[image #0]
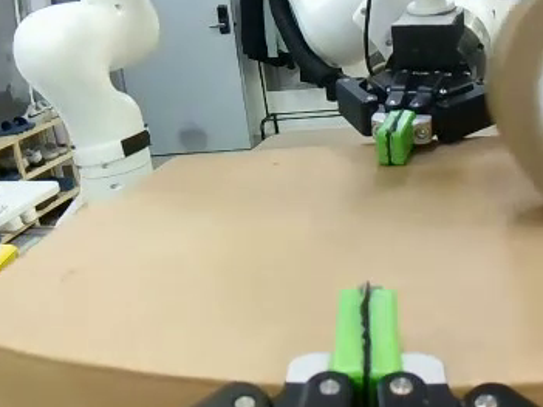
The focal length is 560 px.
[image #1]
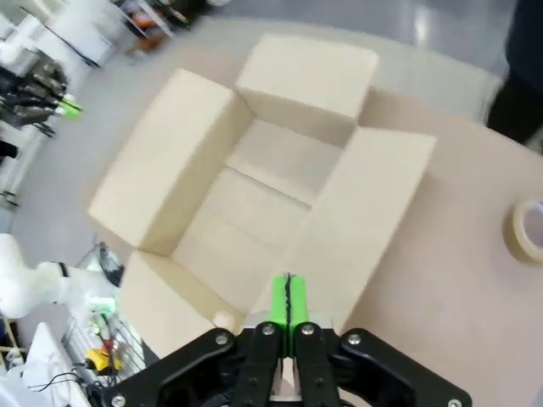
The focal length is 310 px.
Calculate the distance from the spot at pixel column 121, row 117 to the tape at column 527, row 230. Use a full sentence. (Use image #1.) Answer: The Euclidean distance from the spot at pixel column 121, row 117 to the tape at column 527, row 230 measures 110.0 inches.
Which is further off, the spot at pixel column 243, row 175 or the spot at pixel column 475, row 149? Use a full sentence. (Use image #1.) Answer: For the spot at pixel column 243, row 175 versus the spot at pixel column 475, row 149, the deeper object is the spot at pixel column 243, row 175.
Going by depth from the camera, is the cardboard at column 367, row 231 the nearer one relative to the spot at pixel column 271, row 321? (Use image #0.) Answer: No.
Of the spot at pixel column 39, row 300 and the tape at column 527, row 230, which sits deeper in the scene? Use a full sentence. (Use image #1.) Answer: Of the spot at pixel column 39, row 300 and the tape at column 527, row 230, the one farther from the camera is the spot at pixel column 39, row 300.
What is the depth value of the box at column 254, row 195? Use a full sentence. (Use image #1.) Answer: The image puts the box at column 254, row 195 at a depth of 22.1 inches.
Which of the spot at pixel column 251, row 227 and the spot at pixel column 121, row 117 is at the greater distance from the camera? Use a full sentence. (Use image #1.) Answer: Ranking the spot at pixel column 251, row 227 and the spot at pixel column 121, row 117 by depth, the farther comes out as the spot at pixel column 121, row 117.
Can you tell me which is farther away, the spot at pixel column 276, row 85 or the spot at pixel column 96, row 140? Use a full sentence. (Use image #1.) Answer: Between the spot at pixel column 276, row 85 and the spot at pixel column 96, row 140, the one lying at greater depth is the spot at pixel column 96, row 140.
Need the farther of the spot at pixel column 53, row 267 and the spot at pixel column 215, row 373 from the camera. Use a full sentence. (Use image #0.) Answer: In terms of distance to the camera, between the spot at pixel column 53, row 267 and the spot at pixel column 215, row 373 the larger belongs to the spot at pixel column 53, row 267.
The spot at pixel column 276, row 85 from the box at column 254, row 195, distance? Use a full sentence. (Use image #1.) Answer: The real-world distance between the spot at pixel column 276, row 85 and the box at column 254, row 195 is approximately 8.0 inches.
